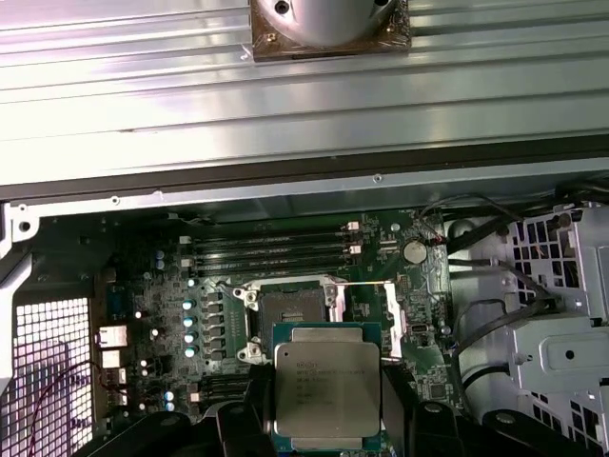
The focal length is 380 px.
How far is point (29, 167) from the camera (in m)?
0.375
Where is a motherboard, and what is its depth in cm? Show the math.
Pixel: (197, 299)
Endpoints: (104, 323), (450, 301)
Size in pixels = sqrt((450 - 104)^2 + (323 - 301)^2) = 347 px
Physical size: about 30.2 cm
Depth = focal length * physical size / size in pixels = 380 * 30.2 / 347 = 33.1 cm
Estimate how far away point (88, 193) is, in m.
0.196
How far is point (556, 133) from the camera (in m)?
0.365
